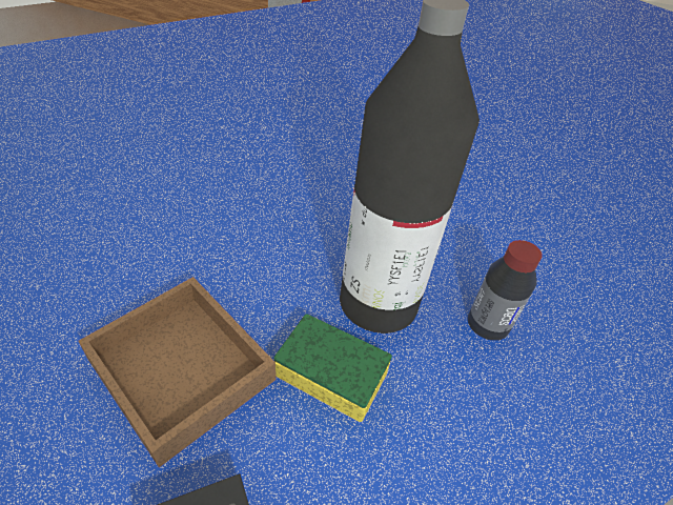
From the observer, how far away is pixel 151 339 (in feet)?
1.557

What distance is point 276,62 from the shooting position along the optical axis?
3.163ft

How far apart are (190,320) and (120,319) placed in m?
0.071

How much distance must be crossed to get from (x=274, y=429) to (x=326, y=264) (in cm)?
21.2

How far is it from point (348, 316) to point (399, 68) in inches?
10.42

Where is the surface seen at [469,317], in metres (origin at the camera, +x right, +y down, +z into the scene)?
(0.142, 0.070, 0.526)

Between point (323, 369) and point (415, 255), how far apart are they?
0.133 metres

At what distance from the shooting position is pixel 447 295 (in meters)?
0.555

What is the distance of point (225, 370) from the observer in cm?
45.7

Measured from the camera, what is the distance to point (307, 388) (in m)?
0.443

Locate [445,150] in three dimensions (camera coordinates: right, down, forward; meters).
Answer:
(0.079, -0.074, 0.354)

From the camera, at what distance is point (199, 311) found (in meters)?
0.504

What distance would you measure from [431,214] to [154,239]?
35.5 cm

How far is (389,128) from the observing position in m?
0.351

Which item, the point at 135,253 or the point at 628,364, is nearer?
the point at 628,364

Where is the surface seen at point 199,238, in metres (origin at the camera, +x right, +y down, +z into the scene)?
(-0.172, -0.018, 0.588)

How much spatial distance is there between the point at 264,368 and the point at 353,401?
0.280ft

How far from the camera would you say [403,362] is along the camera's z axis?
1.595 ft

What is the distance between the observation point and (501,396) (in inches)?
18.49
